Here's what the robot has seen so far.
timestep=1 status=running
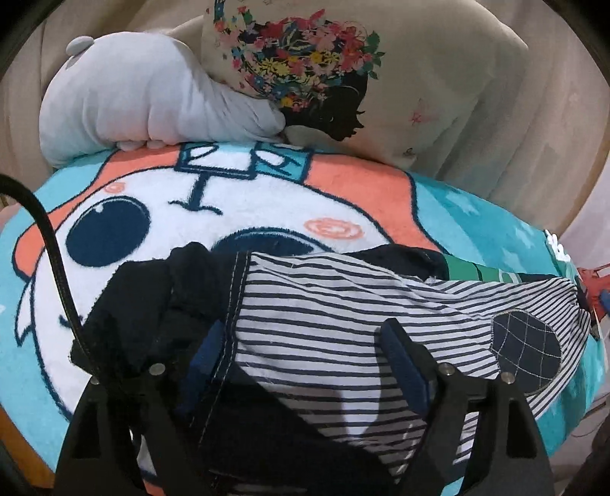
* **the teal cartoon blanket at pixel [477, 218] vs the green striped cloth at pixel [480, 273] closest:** green striped cloth
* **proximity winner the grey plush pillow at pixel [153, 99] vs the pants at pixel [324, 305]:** pants
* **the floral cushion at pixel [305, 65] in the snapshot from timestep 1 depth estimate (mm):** 173
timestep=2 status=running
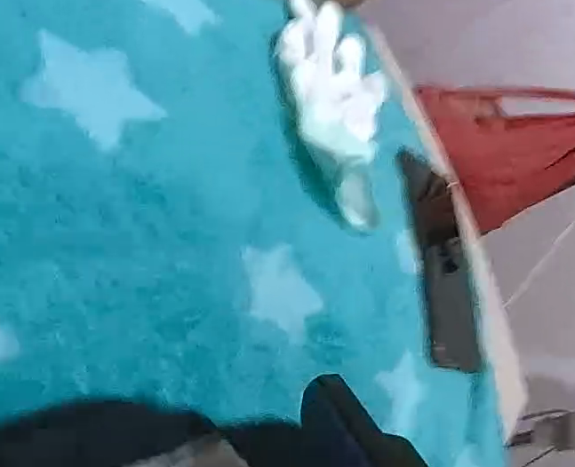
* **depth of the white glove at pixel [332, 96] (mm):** 315
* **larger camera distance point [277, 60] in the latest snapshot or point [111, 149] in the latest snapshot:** point [277, 60] in the latest snapshot
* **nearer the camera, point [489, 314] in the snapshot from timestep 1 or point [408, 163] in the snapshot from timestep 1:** point [489, 314] in the snapshot from timestep 1
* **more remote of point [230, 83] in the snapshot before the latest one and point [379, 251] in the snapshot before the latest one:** point [230, 83] in the snapshot before the latest one
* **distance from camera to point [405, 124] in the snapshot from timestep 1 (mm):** 223
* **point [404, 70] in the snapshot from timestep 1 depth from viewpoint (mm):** 158
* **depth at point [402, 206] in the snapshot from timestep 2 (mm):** 353
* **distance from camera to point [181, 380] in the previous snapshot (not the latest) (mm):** 64
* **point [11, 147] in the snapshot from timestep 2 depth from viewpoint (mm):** 154
